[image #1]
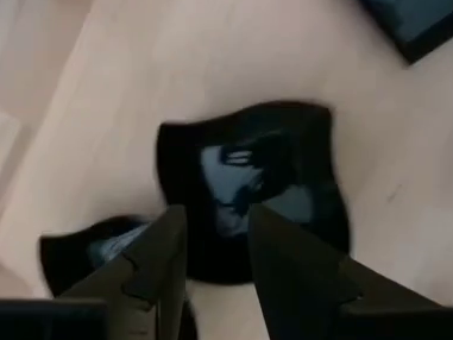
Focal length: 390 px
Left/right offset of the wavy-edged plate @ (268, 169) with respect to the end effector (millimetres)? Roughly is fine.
Probably 39 mm to the right.
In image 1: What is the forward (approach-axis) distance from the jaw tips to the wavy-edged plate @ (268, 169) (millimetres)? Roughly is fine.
83 mm from the fingertips.
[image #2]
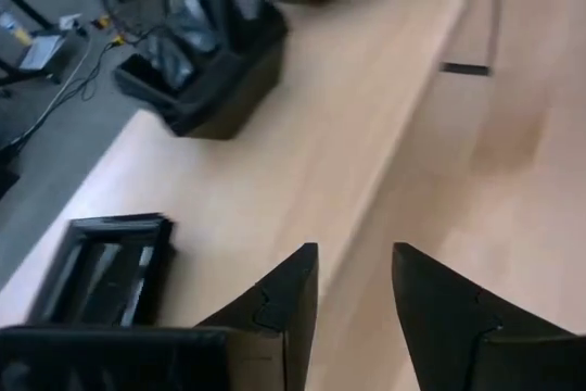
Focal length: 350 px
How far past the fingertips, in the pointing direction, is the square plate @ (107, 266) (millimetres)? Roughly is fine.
60 mm forward.
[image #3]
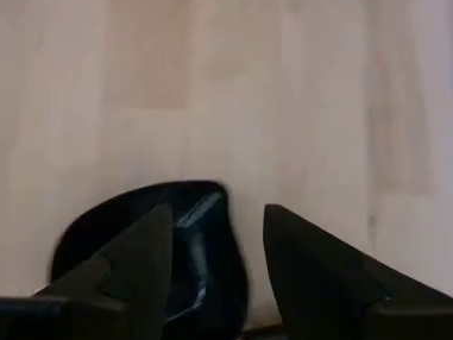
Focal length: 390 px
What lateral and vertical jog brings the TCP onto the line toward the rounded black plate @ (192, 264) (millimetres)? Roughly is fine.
About 1 mm to the left and 49 mm down.
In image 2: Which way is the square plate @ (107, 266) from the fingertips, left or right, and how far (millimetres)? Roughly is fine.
About 117 mm to the left, I think.
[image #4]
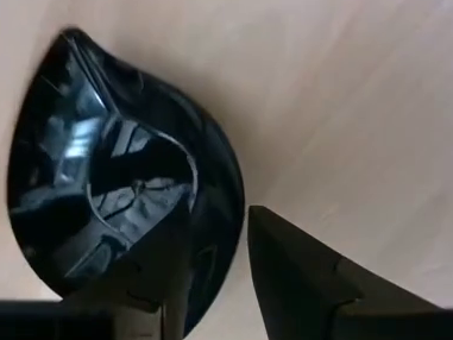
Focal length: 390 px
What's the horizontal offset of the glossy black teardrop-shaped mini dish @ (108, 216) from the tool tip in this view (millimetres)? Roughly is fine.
Estimate: 32 mm to the left.
